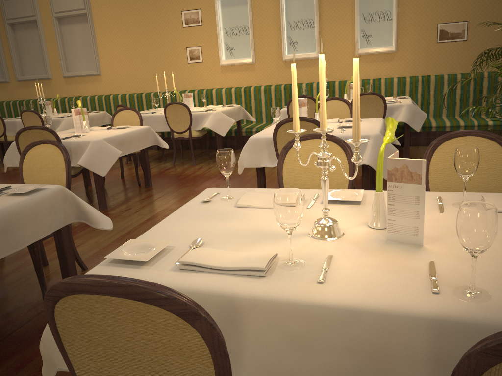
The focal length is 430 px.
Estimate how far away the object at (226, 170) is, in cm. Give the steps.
Edges: (225, 148), (225, 199)
Real span ≈ 23.3 cm
Apparent span = 199 - 148 = 51 px
Distance from the camera = focal length * real span / apparent span = 430 * 23.3 / 51 = 196.5 cm
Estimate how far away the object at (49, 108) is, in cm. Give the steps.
Edges: (47, 100), (50, 115)
Real span ≈ 27.8 cm
Apparent span = sqrt((50 - 47)^2 + (115 - 100)^2) = 15 px
Distance from the camera = focal length * real span / apparent span = 430 * 27.8 / 15 = 796.9 cm
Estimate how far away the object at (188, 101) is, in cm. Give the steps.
Edges: (189, 92), (191, 109)
Real span ≈ 27.1 cm
Apparent span = sqrt((191 - 189)^2 + (109 - 92)^2) = 17 px
Distance from the camera = focal length * real span / apparent span = 430 * 27.1 / 17 = 685.5 cm
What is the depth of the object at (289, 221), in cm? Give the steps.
Edges: (289, 187), (288, 269)
Real span ≈ 23.7 cm
Apparent span = sqrt((289 - 288)^2 + (269 - 187)^2) = 82 px
Distance from the camera = focal length * real span / apparent span = 430 * 23.7 / 82 = 124.3 cm
